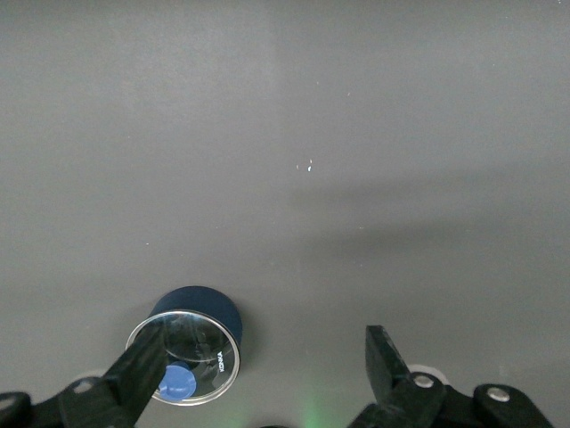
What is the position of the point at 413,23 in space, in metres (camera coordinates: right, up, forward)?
(0.172, 0.265, 0.467)

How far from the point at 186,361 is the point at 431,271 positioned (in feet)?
1.372

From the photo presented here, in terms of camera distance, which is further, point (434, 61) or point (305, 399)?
point (305, 399)

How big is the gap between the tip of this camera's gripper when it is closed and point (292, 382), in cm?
53.5

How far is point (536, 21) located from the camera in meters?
0.470

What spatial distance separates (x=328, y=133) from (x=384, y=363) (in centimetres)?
42.7

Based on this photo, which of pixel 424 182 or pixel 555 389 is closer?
pixel 424 182

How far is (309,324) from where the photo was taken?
0.603m

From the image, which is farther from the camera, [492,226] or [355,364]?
[355,364]

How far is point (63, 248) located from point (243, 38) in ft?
1.404

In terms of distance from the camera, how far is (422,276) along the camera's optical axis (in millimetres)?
581

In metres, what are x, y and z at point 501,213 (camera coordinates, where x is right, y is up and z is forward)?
(0.344, 0.007, 0.551)

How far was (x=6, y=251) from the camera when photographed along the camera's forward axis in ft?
1.806

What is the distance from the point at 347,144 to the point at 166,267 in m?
0.349

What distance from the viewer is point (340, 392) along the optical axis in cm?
64.8

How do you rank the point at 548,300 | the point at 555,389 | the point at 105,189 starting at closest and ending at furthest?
the point at 105,189 → the point at 548,300 → the point at 555,389

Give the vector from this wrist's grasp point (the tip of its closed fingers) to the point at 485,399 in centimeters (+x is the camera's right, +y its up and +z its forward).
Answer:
(6.5, 1.2, -6.9)

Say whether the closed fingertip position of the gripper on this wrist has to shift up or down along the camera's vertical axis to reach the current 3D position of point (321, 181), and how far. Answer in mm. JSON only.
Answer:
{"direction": "up", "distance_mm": 118}

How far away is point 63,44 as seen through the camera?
465 millimetres

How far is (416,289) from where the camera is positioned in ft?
1.929

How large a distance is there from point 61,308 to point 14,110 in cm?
32.1

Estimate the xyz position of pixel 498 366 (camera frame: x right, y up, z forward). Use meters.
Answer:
(0.394, -0.279, 0.640)

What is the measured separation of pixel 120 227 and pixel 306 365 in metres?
0.401

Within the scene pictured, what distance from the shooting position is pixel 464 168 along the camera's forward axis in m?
0.528

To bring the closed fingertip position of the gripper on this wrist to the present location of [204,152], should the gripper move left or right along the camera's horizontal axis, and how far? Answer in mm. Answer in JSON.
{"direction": "left", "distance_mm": 114}

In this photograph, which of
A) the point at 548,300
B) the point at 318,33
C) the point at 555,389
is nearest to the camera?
the point at 318,33

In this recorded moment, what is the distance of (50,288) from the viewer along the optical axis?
571mm
